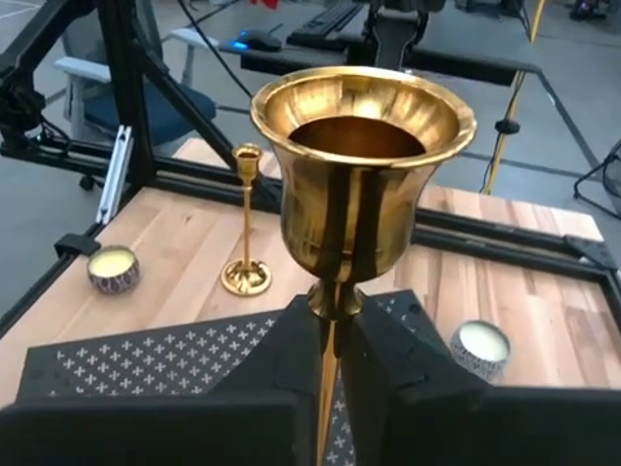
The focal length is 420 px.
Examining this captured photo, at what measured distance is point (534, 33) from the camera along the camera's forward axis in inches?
45.05

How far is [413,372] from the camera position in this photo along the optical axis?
6.4cm

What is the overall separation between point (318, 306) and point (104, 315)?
1.571ft

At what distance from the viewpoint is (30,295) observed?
503mm

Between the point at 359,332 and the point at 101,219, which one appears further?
the point at 101,219

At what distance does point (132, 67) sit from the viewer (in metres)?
0.57

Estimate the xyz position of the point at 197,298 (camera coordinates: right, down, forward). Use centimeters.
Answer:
(-14.5, 8.3, 52.6)

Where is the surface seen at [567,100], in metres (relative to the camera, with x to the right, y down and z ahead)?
(2.121, -1.099, 3.573)

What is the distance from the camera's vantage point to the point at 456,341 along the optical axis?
0.49m

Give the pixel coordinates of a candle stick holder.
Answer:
(362,175)

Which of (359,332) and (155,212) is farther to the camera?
(155,212)

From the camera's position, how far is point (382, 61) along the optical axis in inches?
27.07

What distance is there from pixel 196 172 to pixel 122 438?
721 millimetres

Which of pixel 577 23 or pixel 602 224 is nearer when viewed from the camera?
pixel 602 224

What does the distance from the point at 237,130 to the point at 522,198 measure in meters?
1.70

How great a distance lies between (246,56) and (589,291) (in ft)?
2.99

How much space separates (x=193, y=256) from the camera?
1.910 feet

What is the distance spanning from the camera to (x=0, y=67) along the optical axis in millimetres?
636
